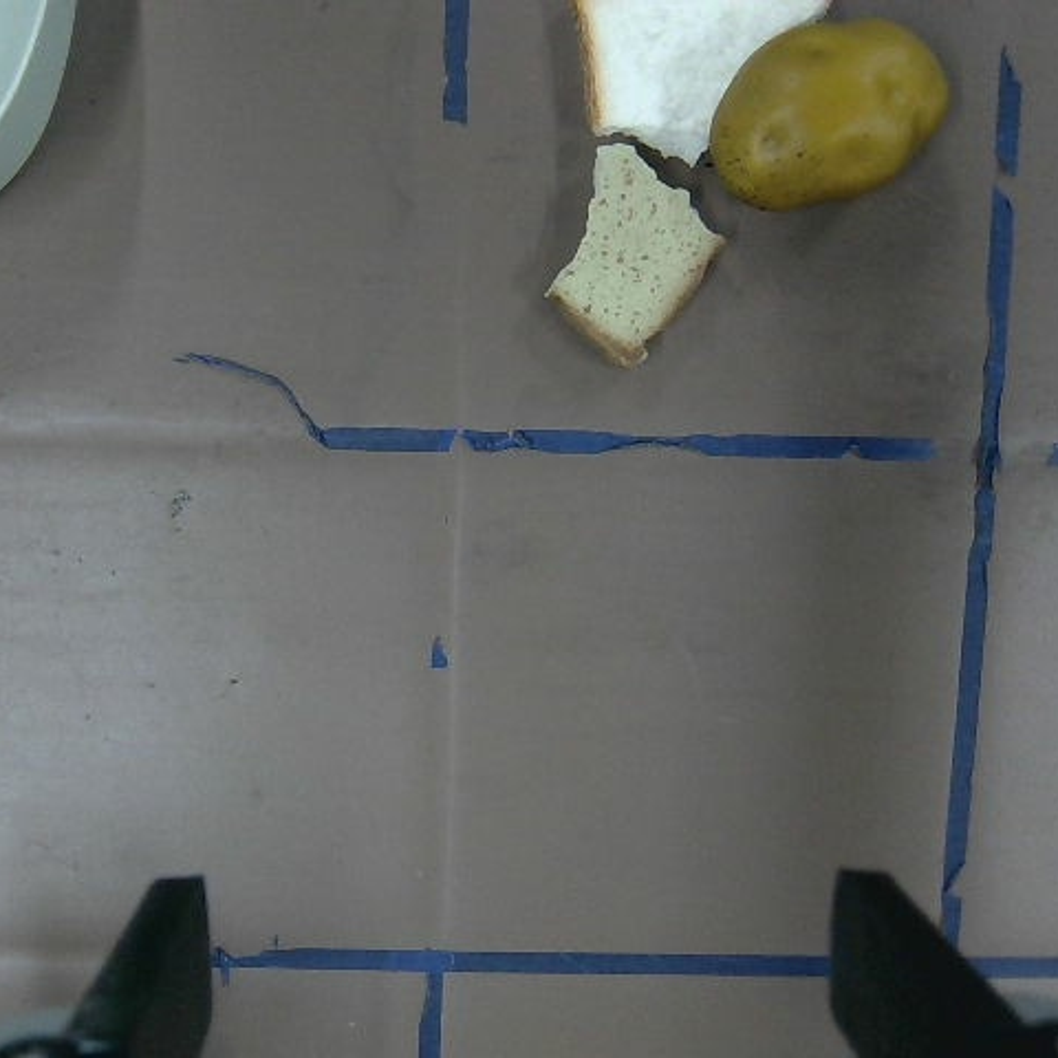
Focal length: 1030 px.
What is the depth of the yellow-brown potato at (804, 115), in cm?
38.2
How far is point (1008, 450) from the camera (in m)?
0.450
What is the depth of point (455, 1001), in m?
0.475
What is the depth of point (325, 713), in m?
0.460
